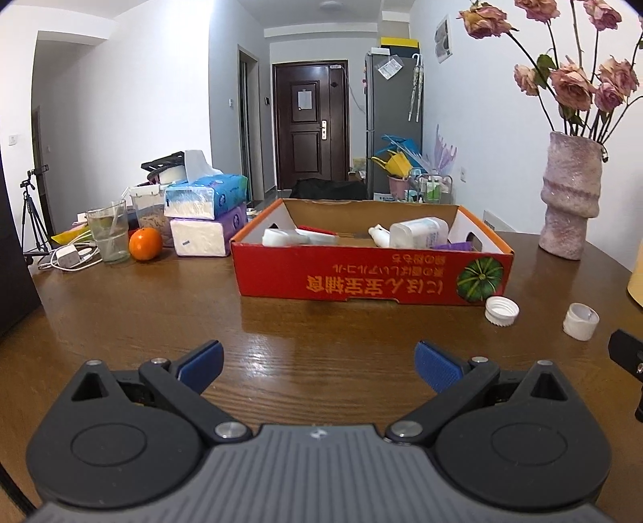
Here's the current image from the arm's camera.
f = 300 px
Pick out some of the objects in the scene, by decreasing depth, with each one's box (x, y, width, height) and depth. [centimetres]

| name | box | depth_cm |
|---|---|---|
| gray refrigerator | [366, 54, 57, 144] | 259.0 |
| clear plastic container | [130, 185, 44, 62] | 49.1 |
| purple white tissue pack | [170, 204, 78, 53] | 46.6 |
| orange fruit | [129, 228, 34, 33] | 45.8 |
| clear drinking glass | [87, 200, 42, 64] | 45.1 |
| white power adapter | [55, 244, 26, 25] | 44.8 |
| blue tissue pack | [165, 174, 83, 46] | 43.9 |
| white plastic bottle | [390, 217, 59, 33] | 39.7 |
| red cardboard box | [231, 200, 283, 105] | 32.4 |
| white plastic cap | [485, 297, 35, 30] | 28.9 |
| white plastic cap | [262, 229, 49, 18] | 27.7 |

